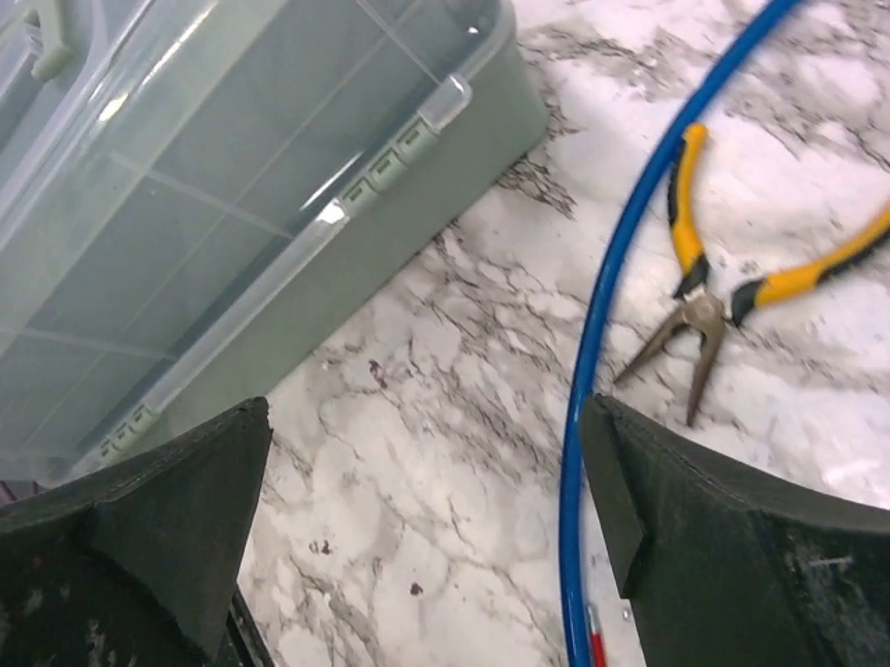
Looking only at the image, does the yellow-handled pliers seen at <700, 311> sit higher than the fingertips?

yes

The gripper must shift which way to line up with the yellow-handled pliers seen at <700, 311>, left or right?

right

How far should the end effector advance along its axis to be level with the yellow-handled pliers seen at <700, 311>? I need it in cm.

11.0 cm

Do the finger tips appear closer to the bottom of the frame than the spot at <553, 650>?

no

